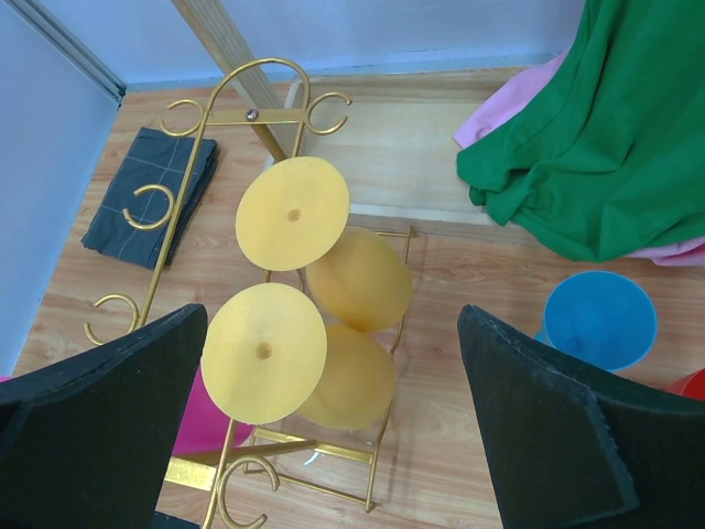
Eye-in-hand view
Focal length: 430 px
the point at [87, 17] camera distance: 76.0 centimeters.
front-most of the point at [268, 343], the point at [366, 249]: The point at [268, 343].
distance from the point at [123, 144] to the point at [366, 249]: 72.1 centimeters.
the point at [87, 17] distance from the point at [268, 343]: 83.1 centimeters.
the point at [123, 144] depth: 83.4 centimeters.
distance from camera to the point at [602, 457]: 6.7 centimeters.
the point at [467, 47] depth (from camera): 68.0 centimeters.
